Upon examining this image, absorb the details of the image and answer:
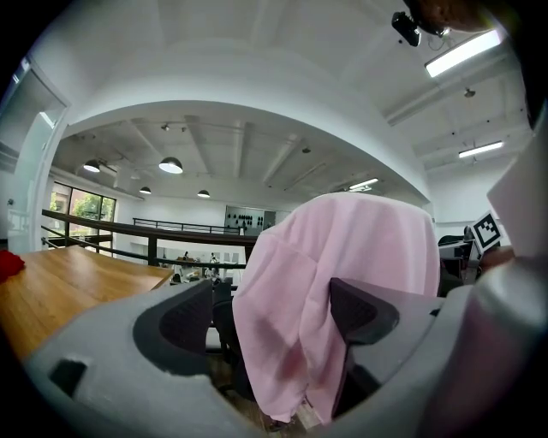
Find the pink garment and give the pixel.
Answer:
[282,326]

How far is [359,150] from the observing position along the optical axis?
147.3 centimetres

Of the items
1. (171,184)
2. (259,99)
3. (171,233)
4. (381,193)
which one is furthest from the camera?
(171,184)

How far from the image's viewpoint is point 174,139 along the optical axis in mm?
3211

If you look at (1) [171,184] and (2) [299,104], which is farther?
(1) [171,184]

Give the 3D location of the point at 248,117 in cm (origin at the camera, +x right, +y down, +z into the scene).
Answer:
(-26.7, -105.9, 113.7)

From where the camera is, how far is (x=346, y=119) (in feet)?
4.772

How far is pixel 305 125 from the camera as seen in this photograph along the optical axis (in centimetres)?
121.2

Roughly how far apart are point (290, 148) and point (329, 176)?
2549 millimetres

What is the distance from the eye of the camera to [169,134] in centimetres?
295.5

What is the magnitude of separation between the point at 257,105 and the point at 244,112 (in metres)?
0.146

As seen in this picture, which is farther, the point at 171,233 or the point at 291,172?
the point at 291,172

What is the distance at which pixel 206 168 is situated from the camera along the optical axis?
216.98 inches

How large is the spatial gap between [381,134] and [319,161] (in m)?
2.836

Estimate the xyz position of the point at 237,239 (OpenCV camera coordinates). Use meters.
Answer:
(-0.297, 0.176, 1.015)

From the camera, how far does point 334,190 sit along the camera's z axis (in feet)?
20.806

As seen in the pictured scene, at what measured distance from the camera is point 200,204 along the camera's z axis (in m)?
6.677

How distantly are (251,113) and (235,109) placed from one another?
16.0cm
